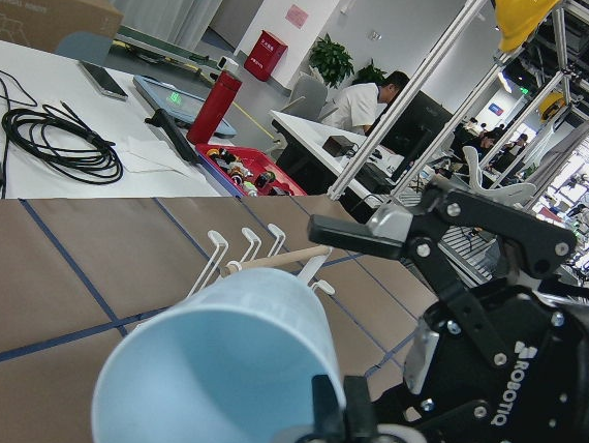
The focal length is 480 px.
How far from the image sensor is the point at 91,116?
45.79 inches

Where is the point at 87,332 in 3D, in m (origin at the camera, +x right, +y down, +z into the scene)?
(-0.240, 0.129, 0.562)

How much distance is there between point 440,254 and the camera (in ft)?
0.642

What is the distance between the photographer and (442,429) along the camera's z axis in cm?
20.5

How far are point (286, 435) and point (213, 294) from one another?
5.3 centimetres

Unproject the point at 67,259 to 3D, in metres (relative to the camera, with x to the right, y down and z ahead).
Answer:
(-0.297, 0.050, 0.636)

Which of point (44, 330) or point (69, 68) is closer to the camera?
point (44, 330)

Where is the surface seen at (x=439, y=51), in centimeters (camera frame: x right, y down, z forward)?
(38.4, -44.9, 126.6)

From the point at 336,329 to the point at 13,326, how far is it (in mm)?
534

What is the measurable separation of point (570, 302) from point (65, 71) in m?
1.357

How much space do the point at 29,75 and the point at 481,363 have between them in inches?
48.96

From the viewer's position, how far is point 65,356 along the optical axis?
51.9cm

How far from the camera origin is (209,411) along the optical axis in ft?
0.636

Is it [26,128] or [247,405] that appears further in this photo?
[26,128]

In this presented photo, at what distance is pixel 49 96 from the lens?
1.121 meters

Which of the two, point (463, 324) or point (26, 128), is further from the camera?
point (26, 128)

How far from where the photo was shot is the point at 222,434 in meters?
0.190

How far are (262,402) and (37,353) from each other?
1.293ft

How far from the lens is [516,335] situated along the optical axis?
0.198 m

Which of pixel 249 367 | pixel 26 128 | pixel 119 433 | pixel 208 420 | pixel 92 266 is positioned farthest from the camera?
pixel 26 128

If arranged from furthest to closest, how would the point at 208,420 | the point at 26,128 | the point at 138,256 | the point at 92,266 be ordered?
the point at 26,128 > the point at 138,256 > the point at 92,266 > the point at 208,420

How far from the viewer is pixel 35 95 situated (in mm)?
1088

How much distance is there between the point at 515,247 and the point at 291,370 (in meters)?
0.111
